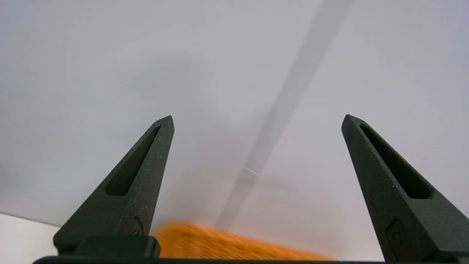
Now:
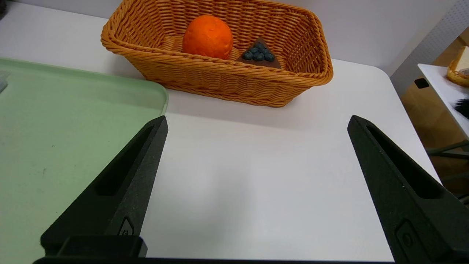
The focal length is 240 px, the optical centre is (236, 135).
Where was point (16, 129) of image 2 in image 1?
out of view
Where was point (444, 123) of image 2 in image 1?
out of view
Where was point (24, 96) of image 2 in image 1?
out of view
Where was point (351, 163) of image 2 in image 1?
out of view
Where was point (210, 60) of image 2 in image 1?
out of view
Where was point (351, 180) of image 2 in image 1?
out of view
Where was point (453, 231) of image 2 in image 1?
on the gripper
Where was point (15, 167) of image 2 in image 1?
out of view
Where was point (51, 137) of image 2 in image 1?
out of view
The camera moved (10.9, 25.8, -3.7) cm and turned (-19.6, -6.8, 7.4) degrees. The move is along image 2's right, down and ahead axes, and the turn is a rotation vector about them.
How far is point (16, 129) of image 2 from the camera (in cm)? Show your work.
Match in image 1: out of view, so can't triangulate
Depth ≈ 28.5 cm
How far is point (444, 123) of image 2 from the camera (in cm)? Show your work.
Match in image 1: out of view, so can't triangulate
Depth ≈ 161.2 cm
